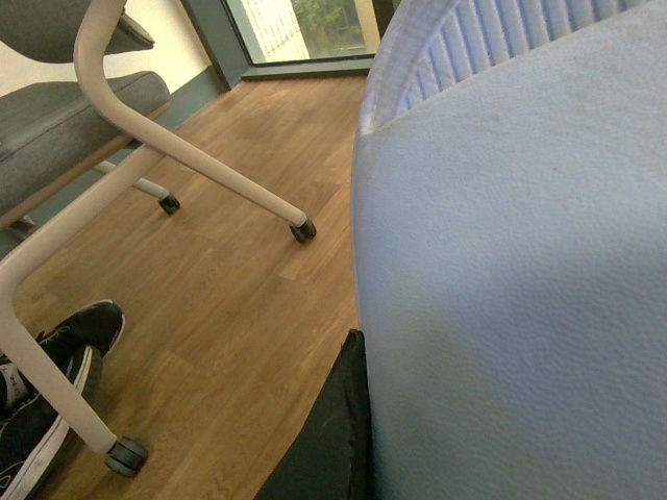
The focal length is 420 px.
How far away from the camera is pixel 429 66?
83 millimetres

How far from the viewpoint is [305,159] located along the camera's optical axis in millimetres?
1115

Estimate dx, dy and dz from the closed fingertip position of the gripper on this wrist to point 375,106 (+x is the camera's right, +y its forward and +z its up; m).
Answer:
(-0.001, -0.020, 0.051)

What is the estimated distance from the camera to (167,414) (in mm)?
698

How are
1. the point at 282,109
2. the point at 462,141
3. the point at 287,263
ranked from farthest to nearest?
the point at 282,109
the point at 287,263
the point at 462,141

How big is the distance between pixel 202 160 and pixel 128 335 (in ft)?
1.503

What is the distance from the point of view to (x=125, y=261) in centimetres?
108.2

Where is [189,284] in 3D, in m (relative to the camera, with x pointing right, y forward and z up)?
(-0.321, 0.926, -0.065)

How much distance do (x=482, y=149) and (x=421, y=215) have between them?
0.045ft

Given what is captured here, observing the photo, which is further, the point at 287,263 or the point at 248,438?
the point at 287,263

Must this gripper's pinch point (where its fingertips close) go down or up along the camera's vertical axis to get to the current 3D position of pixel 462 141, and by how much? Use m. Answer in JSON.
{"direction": "up", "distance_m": 0.040}

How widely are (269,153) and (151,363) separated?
2.203 feet

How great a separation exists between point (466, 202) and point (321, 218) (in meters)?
0.871

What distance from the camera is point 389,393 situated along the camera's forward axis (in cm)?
7.5

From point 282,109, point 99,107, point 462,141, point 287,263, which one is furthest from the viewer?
point 282,109

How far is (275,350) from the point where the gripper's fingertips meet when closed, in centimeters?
64.0

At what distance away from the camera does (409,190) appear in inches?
2.66

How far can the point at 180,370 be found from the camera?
755 mm

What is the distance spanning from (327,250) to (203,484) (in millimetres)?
460

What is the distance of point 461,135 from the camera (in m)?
0.066

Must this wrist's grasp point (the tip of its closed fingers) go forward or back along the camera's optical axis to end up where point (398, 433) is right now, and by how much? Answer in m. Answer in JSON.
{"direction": "back", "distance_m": 0.031}

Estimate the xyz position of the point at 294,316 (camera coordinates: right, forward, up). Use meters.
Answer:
(-0.070, 0.755, -0.110)

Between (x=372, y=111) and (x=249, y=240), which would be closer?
(x=372, y=111)

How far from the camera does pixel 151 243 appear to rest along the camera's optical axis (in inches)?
43.75

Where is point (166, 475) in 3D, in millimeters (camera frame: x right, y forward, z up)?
(-253, 625, -334)

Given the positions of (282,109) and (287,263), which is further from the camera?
(282,109)

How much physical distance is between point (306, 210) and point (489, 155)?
89.1 centimetres
